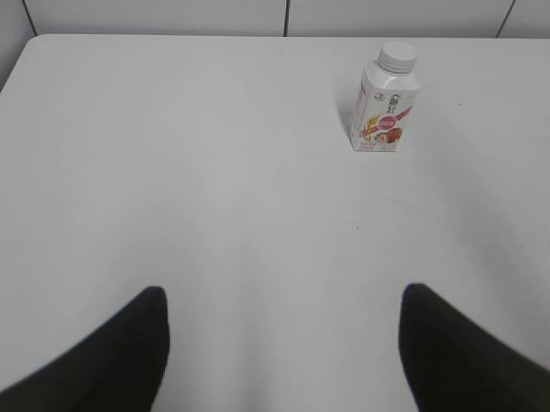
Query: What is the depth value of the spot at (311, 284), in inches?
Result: I'd estimate 15.1 inches.
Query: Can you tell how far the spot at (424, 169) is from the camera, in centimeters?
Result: Approximately 48.3 centimeters.
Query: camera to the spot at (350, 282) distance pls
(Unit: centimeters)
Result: 38.6 centimeters from the camera.
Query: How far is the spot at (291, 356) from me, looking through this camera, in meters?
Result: I'd estimate 0.342 meters.
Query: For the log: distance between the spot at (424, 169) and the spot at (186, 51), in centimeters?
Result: Just about 37.9 centimeters.
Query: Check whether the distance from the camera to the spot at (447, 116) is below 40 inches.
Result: yes
